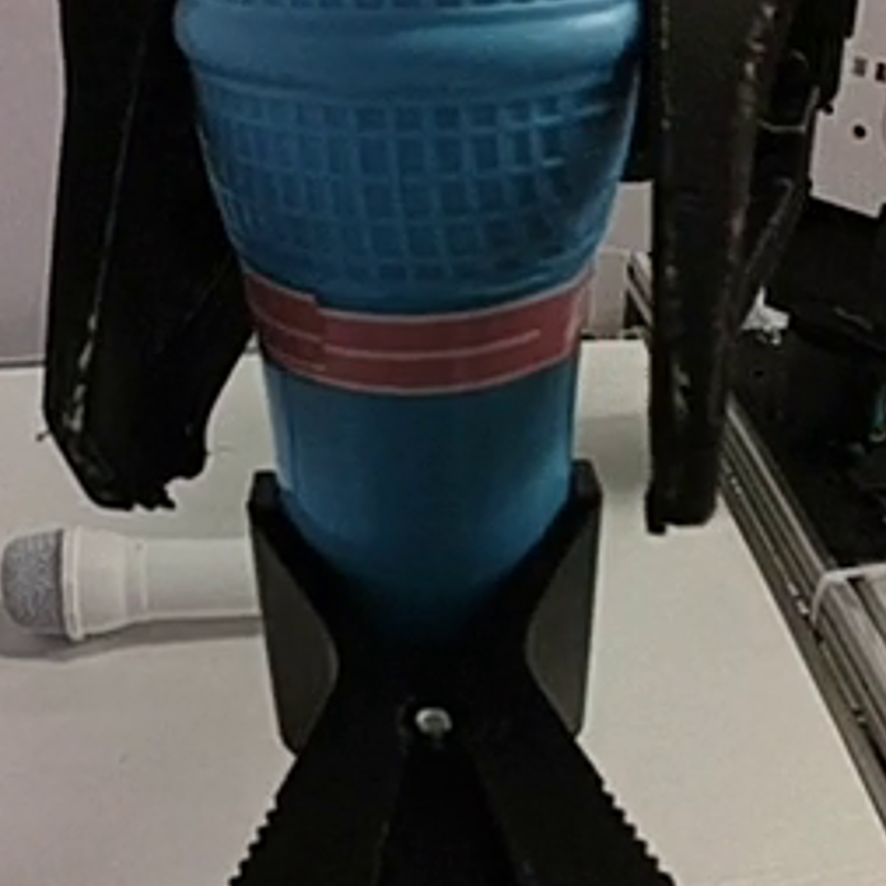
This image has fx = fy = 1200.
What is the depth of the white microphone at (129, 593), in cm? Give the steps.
True size ~ 3.7 cm
Edge pixels: (129, 537), (129, 625)
Apparent size = 625 - 537 = 88 px
Distance = focal length * true size / apparent size = 1200 * 3.7 / 88 = 50.5 cm
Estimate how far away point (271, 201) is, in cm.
9.9
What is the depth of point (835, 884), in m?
0.413
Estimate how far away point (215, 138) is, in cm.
10.0
